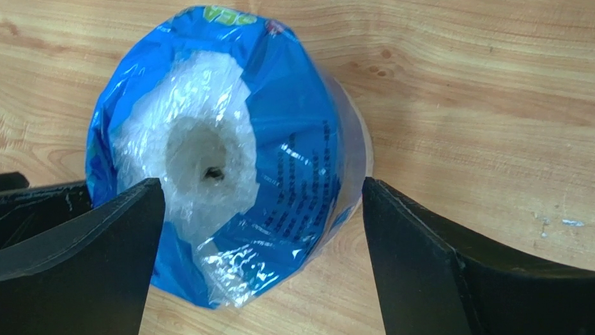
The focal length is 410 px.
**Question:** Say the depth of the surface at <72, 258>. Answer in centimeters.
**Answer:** 8.1cm or so.

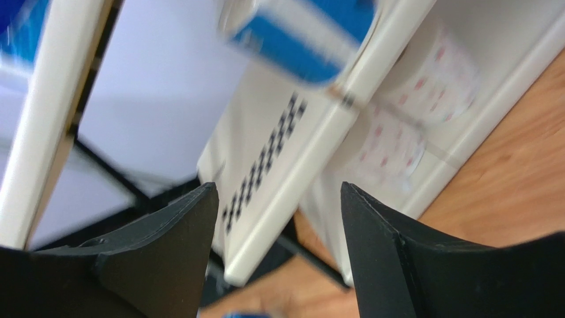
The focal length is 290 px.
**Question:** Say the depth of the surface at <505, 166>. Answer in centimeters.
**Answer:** 33.5cm or so.

